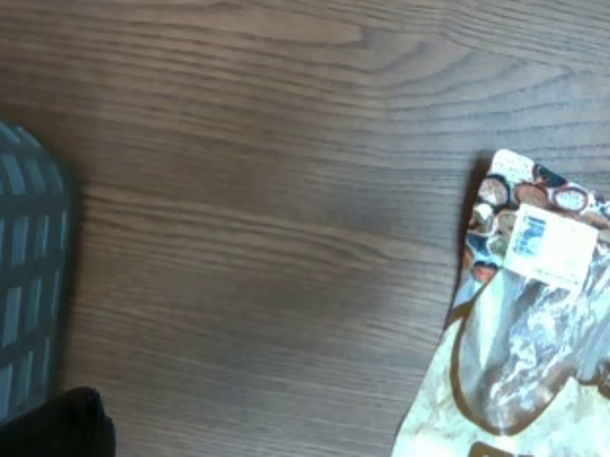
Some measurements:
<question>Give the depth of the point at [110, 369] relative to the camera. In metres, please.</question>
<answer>0.420</answer>
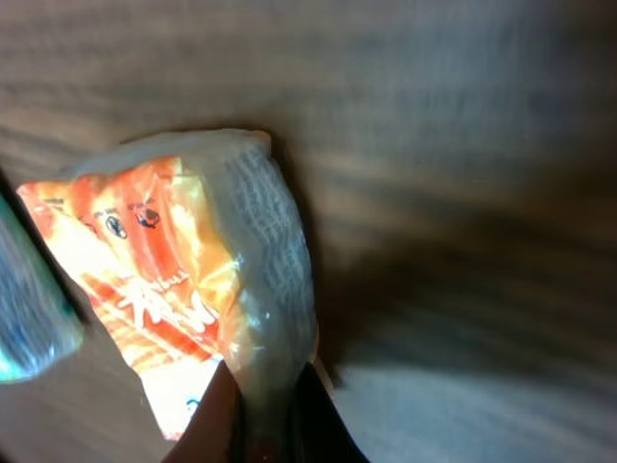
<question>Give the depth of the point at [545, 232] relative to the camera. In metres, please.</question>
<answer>0.064</answer>
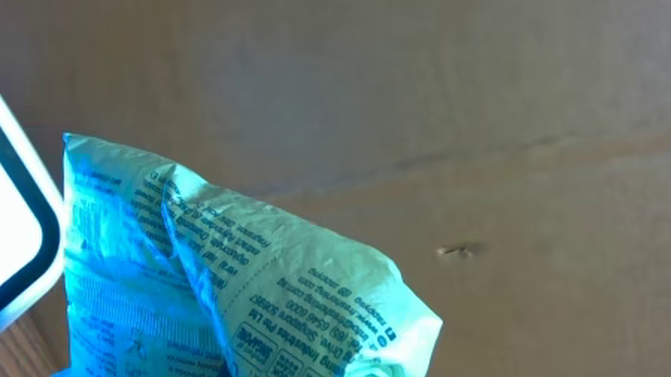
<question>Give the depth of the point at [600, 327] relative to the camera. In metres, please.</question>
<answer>0.227</answer>
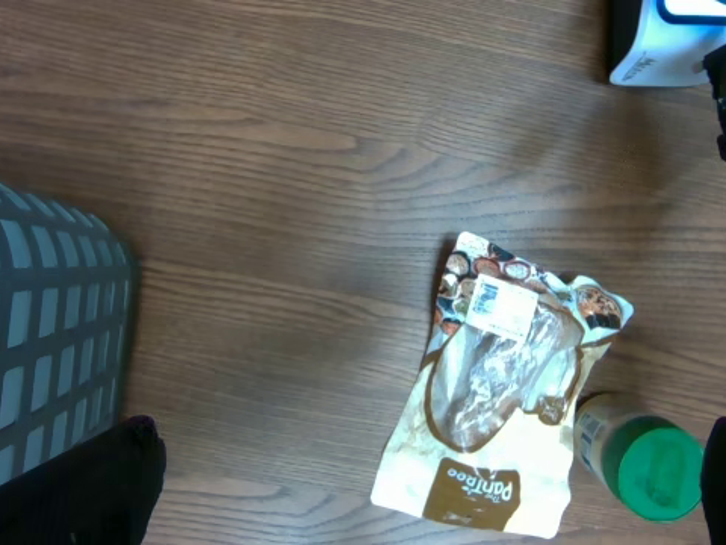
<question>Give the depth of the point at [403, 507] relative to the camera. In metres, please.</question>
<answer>0.397</answer>
